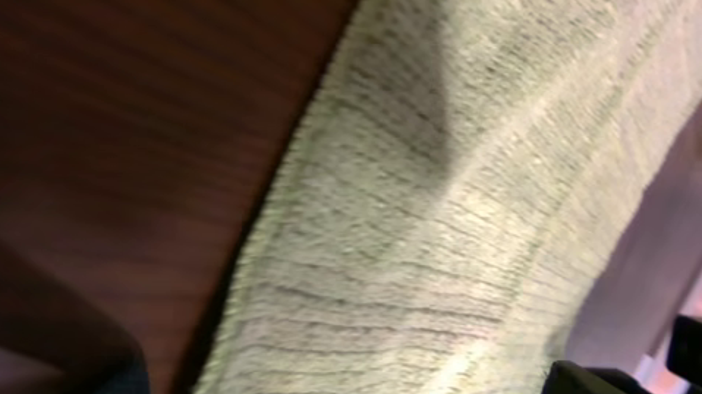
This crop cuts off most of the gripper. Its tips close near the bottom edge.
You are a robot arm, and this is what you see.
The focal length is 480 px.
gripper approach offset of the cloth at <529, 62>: 85 mm.
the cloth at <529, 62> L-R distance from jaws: 61 mm to the right.
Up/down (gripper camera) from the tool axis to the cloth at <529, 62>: Up.
